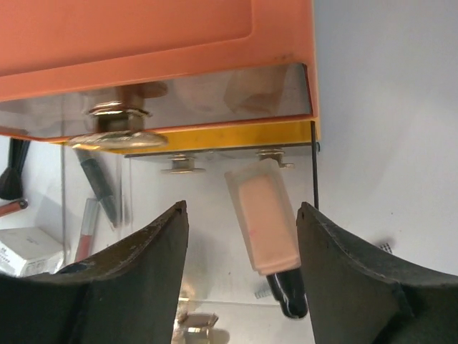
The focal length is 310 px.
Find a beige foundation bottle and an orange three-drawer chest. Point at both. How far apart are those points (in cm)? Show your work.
Beige foundation bottle: pixel (265, 223), depth ≈ 19.0 cm
Orange three-drawer chest: pixel (119, 50), depth ≈ 9.6 cm
Difference across the image ≈ 8.7 cm
Depth difference = 19.0 - 9.6 = 9.4 cm
Straight-line distance = √(difference across the image² + depth difference²) = √(8.7² + 9.4²) = 12.8 cm
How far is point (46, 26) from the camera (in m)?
0.104
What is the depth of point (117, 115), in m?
0.124
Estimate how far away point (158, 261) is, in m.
0.097
